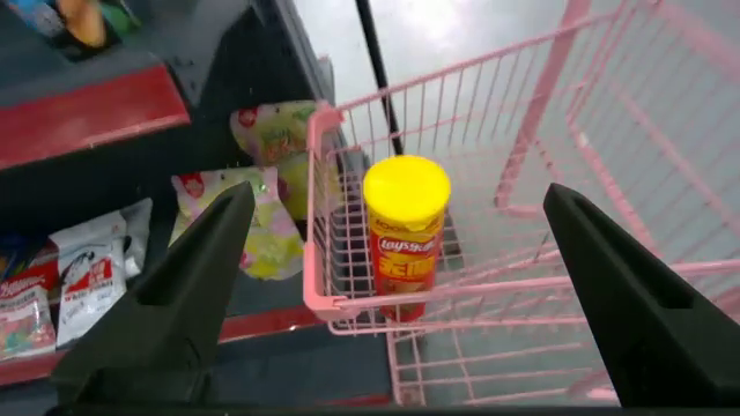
How far is the spot at pixel (147, 245) from where the picture was taken? Answer in a sentence. Answer: The camera is 76.6 centimeters from the spot at pixel (147, 245).
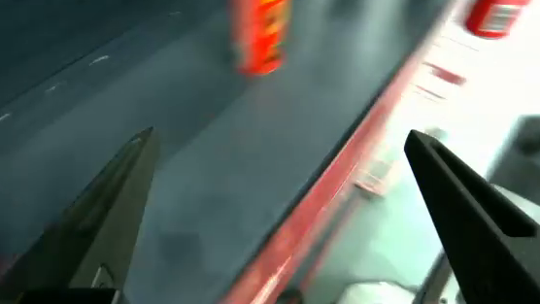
How far is the red chips can seen at (261, 22) from where the picture was taken? Answer in a sentence. Answer: The camera is 37.8 centimeters from the red chips can seen at (261, 22).
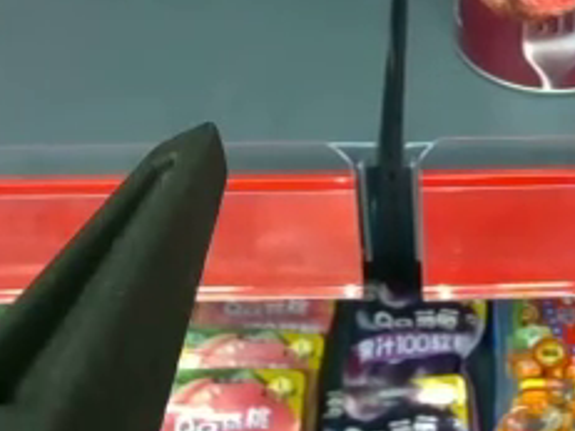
How far is the spot at pixel (456, 58) from where the picture was taken? Answer in a sentence. Answer: The camera is 27.0 centimeters from the spot at pixel (456, 58).
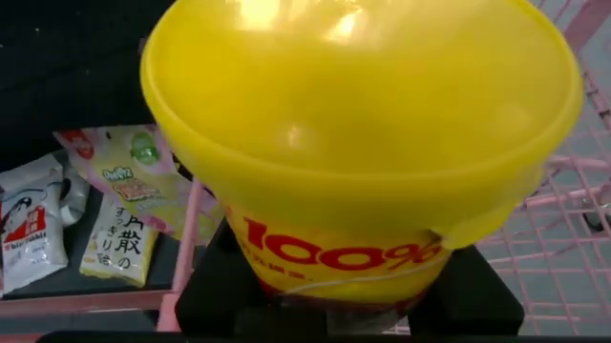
How far is the spot at pixel (206, 211) from where the picture was taken? Answer in a sentence. Answer: The camera is 37.9 centimeters from the spot at pixel (206, 211).
